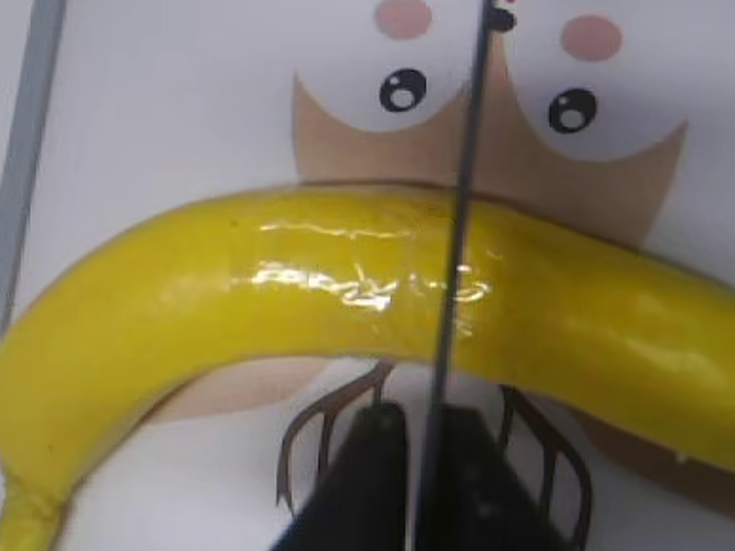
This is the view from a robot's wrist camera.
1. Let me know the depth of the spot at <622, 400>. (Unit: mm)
172
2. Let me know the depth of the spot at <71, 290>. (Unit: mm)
184
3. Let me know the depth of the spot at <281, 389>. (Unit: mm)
210
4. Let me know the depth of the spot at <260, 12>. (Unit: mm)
210
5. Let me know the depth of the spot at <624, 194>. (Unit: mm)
199
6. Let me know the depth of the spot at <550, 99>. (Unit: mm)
201
